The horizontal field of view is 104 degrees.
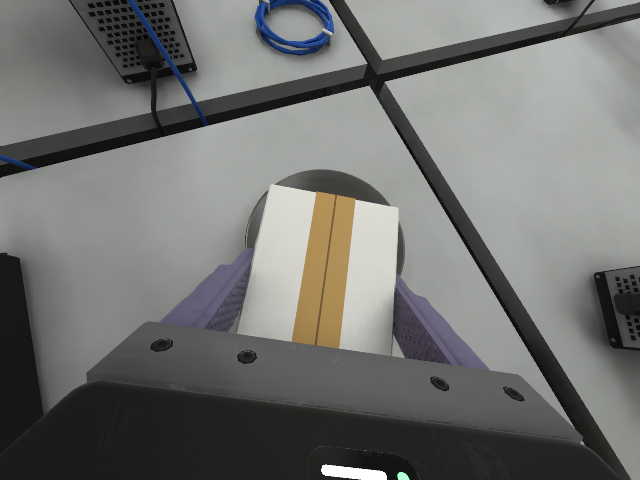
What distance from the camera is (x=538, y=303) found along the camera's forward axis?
340 mm

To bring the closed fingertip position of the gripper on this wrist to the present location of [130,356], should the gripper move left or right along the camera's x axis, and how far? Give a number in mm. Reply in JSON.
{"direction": "left", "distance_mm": 43}

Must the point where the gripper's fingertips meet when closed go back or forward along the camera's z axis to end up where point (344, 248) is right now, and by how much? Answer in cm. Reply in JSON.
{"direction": "back", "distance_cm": 2.6}

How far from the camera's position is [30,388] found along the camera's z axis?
23.4 centimetres

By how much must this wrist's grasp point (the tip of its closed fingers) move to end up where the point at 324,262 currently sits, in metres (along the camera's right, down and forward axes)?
(0.003, -0.012, -0.030)

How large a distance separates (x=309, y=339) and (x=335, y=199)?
3.46 inches

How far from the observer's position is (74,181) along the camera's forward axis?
311mm

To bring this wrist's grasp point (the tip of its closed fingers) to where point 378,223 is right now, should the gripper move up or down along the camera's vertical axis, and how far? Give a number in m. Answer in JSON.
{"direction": "up", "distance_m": 0.037}

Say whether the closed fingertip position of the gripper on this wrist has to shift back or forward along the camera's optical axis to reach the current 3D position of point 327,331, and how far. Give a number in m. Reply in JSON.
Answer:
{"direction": "back", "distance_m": 0.042}

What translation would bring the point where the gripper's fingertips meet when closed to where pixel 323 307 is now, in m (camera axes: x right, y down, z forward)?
(0.002, 0.013, -0.038)

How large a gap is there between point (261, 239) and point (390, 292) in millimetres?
85

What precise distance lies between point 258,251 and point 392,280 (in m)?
0.084

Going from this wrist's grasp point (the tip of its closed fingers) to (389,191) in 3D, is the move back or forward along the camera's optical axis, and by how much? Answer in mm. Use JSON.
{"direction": "forward", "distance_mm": 179}

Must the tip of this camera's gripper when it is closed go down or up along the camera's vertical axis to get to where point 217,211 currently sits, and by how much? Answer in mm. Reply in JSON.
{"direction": "up", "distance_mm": 62}

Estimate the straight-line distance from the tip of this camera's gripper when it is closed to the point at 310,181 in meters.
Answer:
0.159

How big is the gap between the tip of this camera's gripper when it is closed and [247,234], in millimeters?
108

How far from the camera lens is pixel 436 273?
1.097 ft

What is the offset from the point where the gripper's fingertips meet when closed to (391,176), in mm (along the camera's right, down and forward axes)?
(105, -119, 187)

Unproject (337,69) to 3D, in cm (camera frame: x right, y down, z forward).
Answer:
(2.9, -28.5, 42.1)

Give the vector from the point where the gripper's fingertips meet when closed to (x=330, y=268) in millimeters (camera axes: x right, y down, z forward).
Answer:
(6, -9, -31)
